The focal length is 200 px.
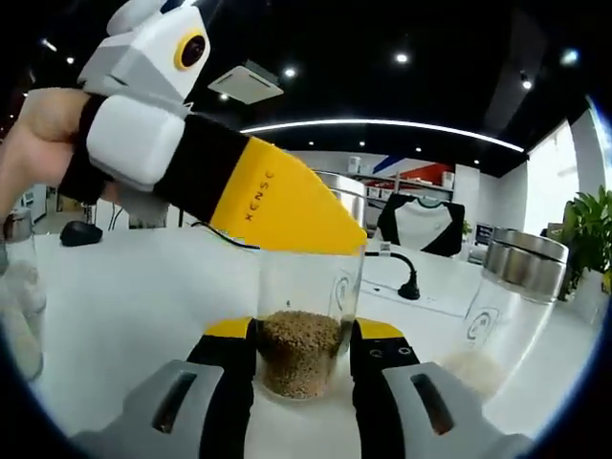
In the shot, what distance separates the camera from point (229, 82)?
2.346 meters

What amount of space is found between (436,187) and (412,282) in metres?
4.713

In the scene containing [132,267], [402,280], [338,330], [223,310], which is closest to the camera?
[338,330]

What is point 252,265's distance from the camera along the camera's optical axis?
32.0 cm

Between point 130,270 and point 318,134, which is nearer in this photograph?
point 130,270

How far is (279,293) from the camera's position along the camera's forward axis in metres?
0.084

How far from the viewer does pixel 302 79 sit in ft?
8.885

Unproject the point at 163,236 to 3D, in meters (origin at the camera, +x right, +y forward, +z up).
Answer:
(-0.303, 0.366, -0.016)

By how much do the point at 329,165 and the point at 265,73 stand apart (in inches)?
131.41

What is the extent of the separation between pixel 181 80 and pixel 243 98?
3.676 metres

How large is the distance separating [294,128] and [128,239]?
537.3 cm

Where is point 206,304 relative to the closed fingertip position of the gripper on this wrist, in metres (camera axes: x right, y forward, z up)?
(-0.109, 0.051, -0.021)

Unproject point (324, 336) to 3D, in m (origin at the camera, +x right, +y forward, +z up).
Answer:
(0.010, 0.084, -0.049)

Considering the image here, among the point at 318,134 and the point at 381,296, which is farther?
the point at 318,134

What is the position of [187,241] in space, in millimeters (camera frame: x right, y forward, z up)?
(-240, 377, -25)

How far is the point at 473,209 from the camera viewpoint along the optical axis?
3404 mm

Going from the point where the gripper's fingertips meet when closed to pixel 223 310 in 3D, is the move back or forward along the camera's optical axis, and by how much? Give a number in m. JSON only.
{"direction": "forward", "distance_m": 0.050}

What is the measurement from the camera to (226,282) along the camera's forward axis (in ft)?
0.788

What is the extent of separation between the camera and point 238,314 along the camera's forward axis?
178 mm

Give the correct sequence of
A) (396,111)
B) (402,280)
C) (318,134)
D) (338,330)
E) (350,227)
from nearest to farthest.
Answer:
(350,227) < (338,330) < (402,280) < (396,111) < (318,134)

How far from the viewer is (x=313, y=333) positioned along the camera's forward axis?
0.272 ft

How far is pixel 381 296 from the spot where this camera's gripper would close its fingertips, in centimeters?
17.8

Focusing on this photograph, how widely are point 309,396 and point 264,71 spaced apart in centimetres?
329.2

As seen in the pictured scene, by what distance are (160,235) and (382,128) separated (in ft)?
16.144

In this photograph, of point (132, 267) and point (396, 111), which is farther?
point (396, 111)

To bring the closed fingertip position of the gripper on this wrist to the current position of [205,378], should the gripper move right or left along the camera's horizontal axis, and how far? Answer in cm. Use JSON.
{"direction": "left", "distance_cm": 4.4}

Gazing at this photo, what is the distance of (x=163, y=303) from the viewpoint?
6.15 inches
